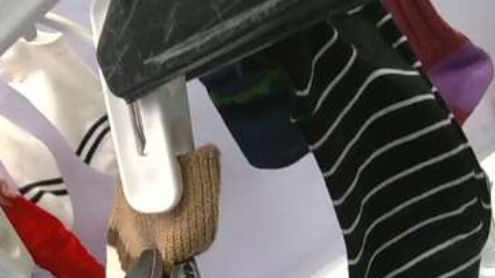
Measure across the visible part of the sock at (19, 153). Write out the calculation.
True size ≈ 4.1 cm
Edge pixels: (6, 170), (33, 137)
Size in pixels = √((33 - 6)² + (170 - 137)²) = 43 px
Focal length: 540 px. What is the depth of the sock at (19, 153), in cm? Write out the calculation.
Depth = focal length × true size / size in pixels = 540 × 4.1 / 43 = 51.5 cm
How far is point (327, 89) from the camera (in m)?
0.147
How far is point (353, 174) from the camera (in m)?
0.152
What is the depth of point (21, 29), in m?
0.134
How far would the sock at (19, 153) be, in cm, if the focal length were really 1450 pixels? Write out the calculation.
Depth = focal length × true size / size in pixels = 1450 × 4.1 / 43 = 138.3 cm
